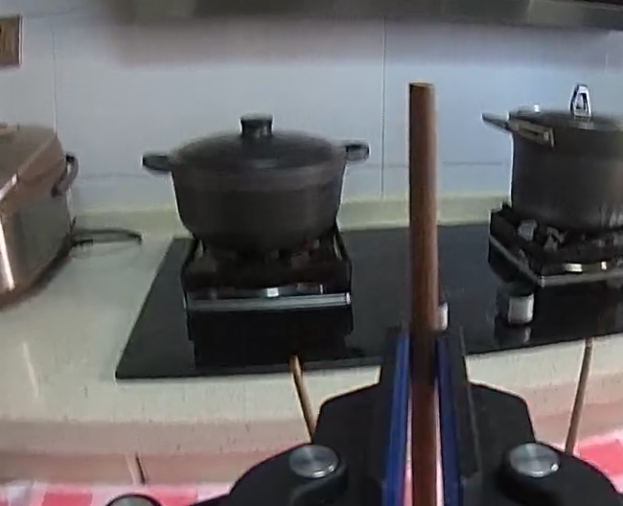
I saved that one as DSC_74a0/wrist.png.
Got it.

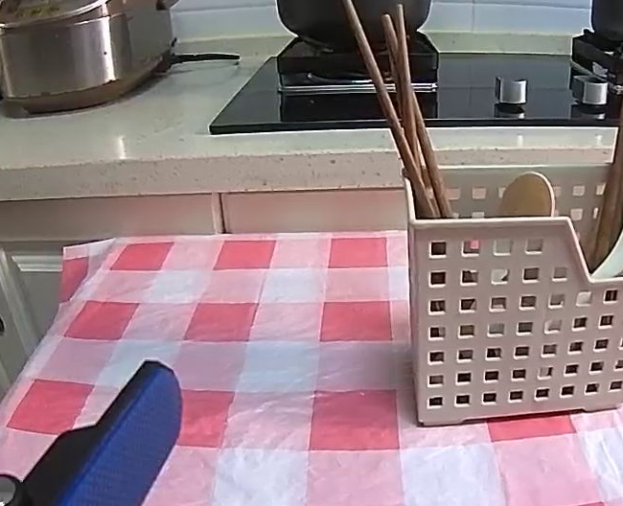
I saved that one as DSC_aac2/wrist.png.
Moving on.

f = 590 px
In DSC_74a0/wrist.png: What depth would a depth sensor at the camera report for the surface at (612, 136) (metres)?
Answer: 0.709
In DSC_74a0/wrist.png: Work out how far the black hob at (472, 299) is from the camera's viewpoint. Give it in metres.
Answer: 0.735
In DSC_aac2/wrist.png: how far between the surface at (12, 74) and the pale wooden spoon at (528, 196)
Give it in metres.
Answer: 0.766
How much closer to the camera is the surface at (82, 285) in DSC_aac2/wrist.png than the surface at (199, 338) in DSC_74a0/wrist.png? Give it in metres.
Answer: 0.093
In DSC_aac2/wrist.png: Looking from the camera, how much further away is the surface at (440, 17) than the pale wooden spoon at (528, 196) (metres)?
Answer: 0.716
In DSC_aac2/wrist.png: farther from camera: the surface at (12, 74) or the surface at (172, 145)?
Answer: surface at (12, 74)
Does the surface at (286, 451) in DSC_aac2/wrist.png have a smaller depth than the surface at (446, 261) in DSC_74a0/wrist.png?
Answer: Yes
